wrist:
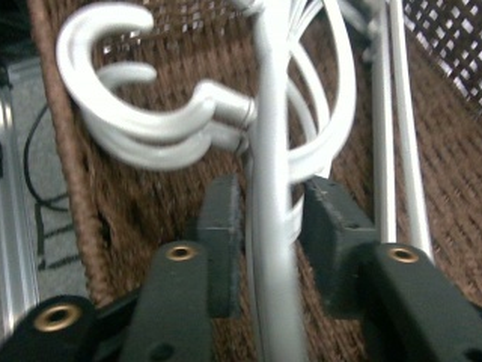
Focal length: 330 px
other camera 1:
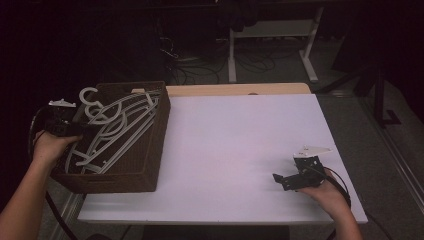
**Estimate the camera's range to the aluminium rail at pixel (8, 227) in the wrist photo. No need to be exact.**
Approximately 0.92 metres.

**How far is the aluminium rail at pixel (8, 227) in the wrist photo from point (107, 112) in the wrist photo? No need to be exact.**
Approximately 1.02 metres.

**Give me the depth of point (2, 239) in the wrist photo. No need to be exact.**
Approximately 0.91 metres.

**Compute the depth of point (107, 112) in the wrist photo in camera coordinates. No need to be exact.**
Approximately 0.12 metres.

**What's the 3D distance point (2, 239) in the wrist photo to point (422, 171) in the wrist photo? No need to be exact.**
Approximately 1.06 metres.

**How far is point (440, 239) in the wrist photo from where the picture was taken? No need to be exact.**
Approximately 0.21 metres.

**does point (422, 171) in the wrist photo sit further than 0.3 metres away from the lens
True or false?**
False.

